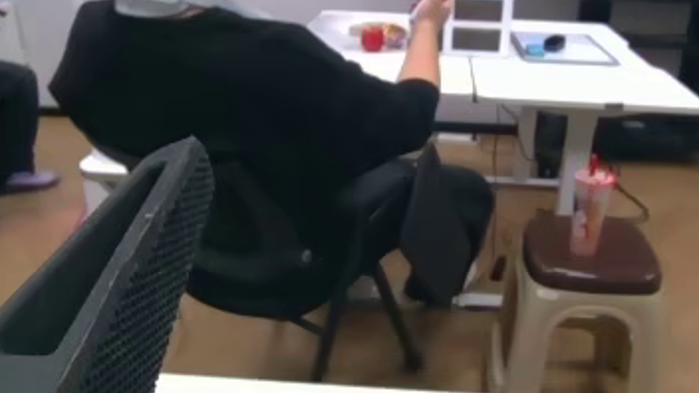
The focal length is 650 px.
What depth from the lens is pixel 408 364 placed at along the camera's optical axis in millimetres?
1729

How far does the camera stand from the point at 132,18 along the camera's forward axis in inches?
41.24

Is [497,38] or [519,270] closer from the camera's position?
[519,270]

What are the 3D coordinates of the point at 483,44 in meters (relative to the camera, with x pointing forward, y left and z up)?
(1.970, -0.419, 0.471)

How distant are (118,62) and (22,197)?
1.92 metres

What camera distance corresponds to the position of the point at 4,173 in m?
2.72

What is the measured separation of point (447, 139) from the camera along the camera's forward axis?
10.891 feet

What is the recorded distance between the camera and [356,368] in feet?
5.72

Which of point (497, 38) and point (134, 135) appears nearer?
point (134, 135)

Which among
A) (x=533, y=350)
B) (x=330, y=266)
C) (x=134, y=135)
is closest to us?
(x=134, y=135)

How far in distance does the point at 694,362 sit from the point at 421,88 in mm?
1164

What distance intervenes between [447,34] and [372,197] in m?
0.93

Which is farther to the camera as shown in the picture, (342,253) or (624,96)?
(624,96)

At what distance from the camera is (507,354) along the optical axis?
60.15 inches

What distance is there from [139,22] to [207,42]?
11.7cm

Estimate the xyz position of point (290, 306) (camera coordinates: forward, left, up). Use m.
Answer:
(1.289, 0.112, -0.217)

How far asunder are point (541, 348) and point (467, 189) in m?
0.39

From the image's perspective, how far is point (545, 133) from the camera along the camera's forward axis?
2.83 meters

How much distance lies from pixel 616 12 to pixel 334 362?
215.2 cm

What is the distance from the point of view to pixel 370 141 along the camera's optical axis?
1121 mm

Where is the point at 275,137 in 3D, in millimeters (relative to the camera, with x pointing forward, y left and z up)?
(1054, 117, 94)

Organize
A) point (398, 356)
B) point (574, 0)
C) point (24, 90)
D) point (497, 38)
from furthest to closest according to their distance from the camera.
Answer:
point (574, 0)
point (24, 90)
point (497, 38)
point (398, 356)

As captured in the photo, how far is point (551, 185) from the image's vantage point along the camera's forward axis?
2.78m
